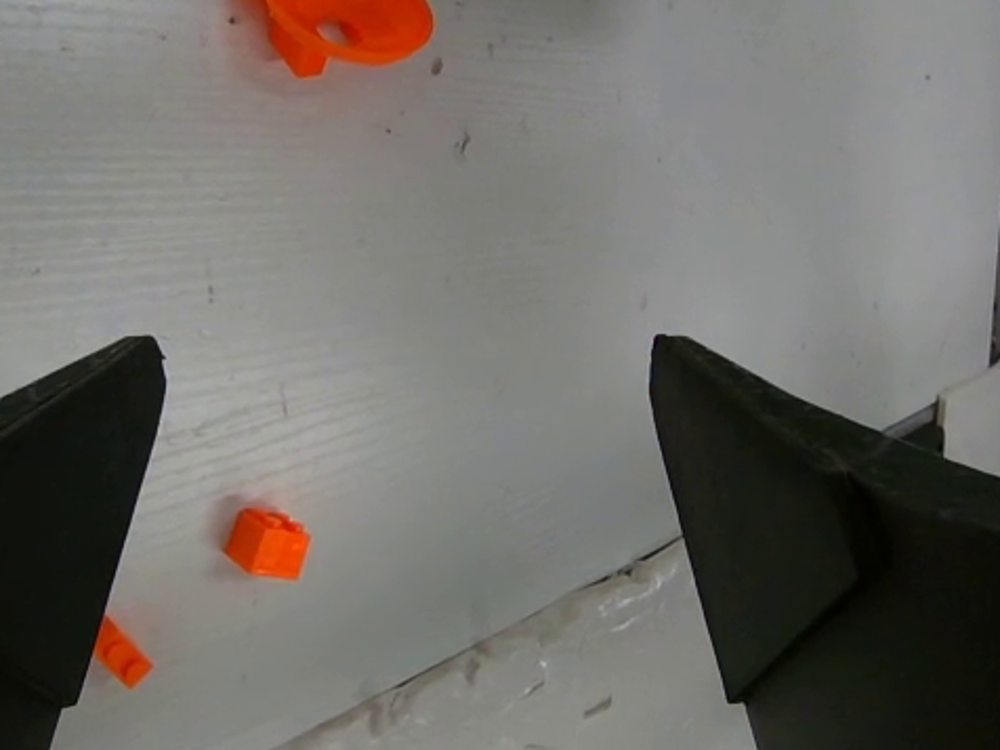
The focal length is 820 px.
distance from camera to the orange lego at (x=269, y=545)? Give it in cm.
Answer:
22.4cm
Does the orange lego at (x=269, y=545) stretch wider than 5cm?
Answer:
no
